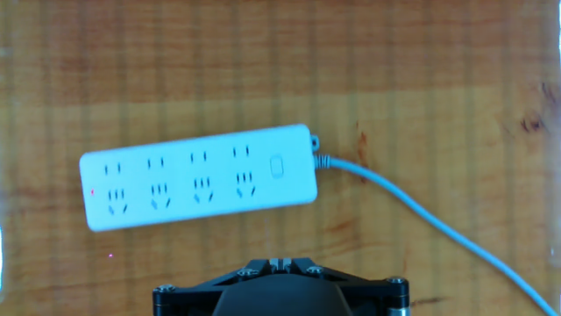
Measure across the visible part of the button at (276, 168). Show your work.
Actual size: about 2.2 cm
Edges: (276, 154), (276, 177)
Size in pixels = 177 - 154 = 23 px
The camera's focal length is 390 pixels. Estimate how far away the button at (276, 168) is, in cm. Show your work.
Depth = focal length * actual size / size in pixels = 390 * 2.2 / 23 = 37.3 cm
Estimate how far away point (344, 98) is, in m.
0.413
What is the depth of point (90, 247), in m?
0.416
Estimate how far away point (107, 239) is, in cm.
41.6
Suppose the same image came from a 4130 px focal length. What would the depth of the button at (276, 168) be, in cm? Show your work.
Depth = focal length * actual size / size in pixels = 4130 * 2.2 / 23 = 395.0 cm
